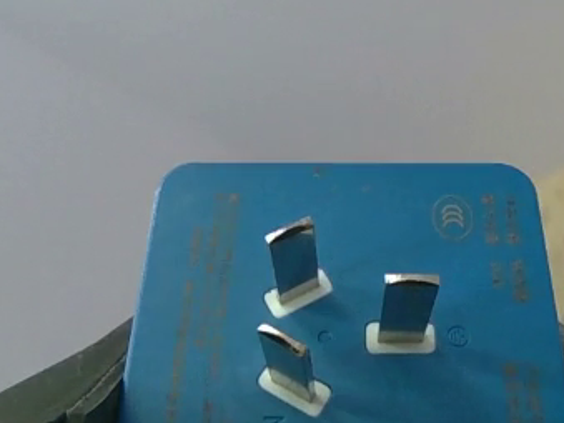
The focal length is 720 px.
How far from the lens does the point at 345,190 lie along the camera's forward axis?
0.369ft

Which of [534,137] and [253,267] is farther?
[534,137]

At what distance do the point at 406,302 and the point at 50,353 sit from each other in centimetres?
70.7

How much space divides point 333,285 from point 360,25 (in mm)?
618

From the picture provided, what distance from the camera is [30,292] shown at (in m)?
0.756

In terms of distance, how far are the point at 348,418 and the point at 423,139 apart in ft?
2.421

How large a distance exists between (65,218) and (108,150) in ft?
0.321

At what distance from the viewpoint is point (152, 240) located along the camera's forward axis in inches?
4.36

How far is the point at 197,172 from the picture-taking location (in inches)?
4.63

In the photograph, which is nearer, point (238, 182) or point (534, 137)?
point (238, 182)

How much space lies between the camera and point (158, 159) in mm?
869

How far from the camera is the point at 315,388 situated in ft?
0.308

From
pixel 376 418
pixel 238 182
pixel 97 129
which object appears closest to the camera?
pixel 376 418

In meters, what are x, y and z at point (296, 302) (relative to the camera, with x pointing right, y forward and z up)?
(0.002, 0.102, -0.013)

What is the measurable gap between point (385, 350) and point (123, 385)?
0.116 ft

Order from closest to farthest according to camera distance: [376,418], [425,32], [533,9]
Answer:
[376,418] < [533,9] < [425,32]

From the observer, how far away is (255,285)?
0.104m

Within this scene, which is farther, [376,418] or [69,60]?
[69,60]

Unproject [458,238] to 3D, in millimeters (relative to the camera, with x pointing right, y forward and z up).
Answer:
(26, 106, -4)

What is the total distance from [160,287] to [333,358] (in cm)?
2.7

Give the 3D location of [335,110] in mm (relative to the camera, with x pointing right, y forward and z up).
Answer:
(61, 808, 113)

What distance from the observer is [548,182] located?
782 millimetres

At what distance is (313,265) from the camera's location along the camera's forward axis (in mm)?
100
